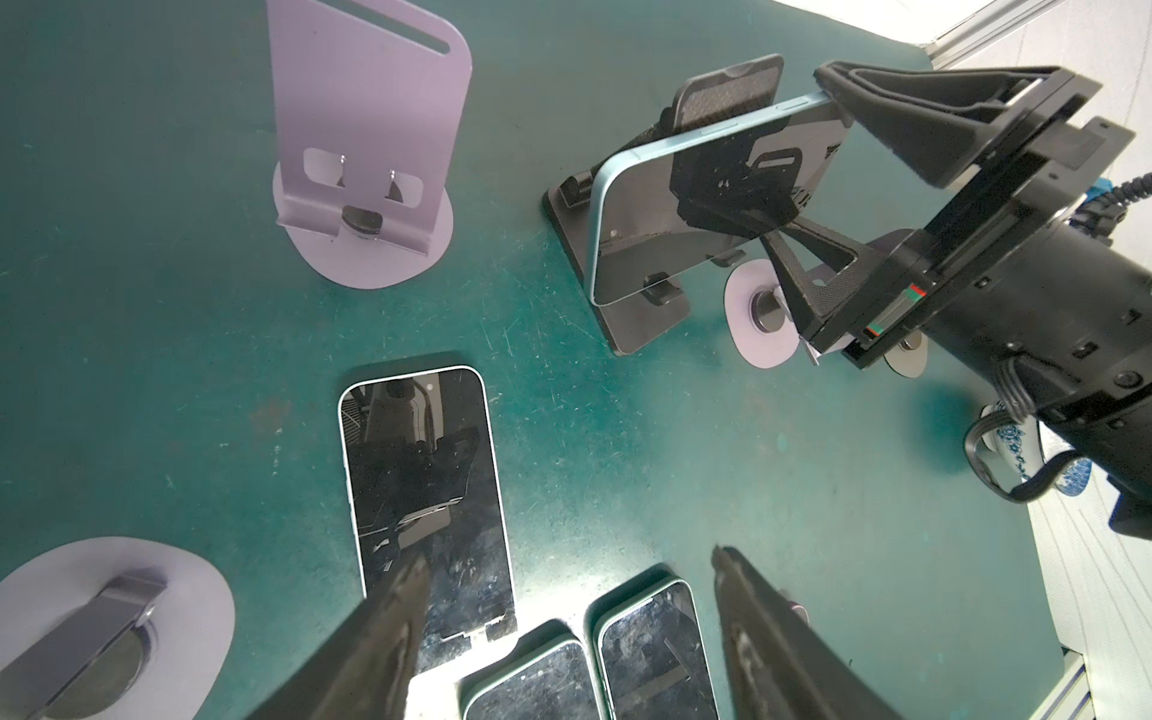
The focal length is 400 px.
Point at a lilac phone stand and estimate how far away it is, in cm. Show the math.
Pixel: (369, 91)
Endpoints: (278, 144), (453, 144)
Size in pixels = 453 - 278 = 175 px
True size ~ 6.1 cm
Distance = focal length * true size / size in pixels = 400 * 6.1 / 175 = 13.9 cm
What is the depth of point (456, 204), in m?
0.24
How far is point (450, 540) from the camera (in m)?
0.21
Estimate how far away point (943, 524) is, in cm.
40.5
